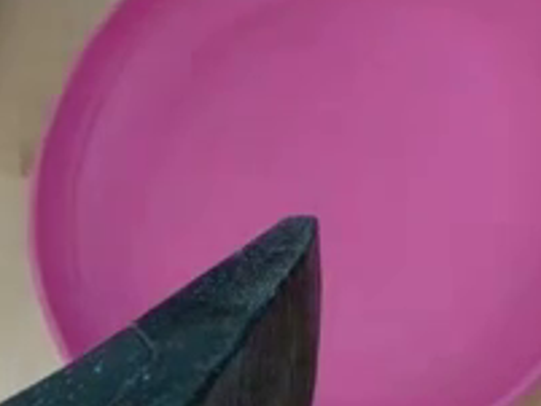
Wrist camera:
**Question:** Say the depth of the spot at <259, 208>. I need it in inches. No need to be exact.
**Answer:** 11 inches

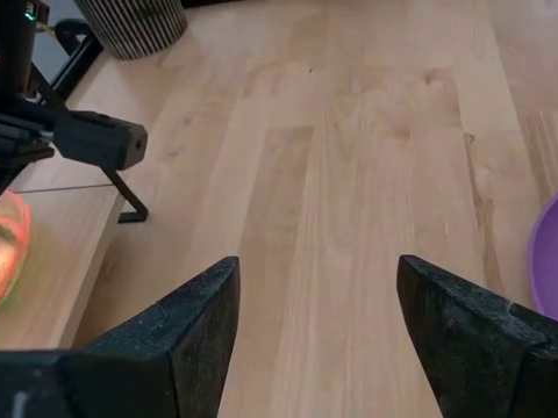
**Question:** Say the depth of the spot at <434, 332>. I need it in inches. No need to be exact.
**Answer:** 3 inches

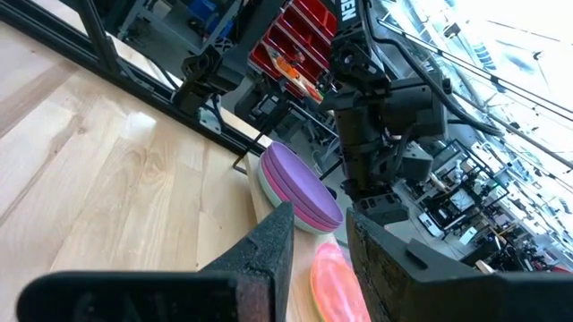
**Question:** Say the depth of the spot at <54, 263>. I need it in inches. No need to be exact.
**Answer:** 10 inches

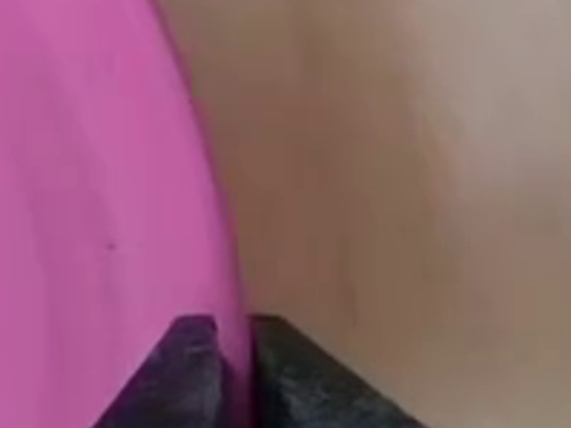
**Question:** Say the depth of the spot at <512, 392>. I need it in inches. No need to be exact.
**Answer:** 5 inches

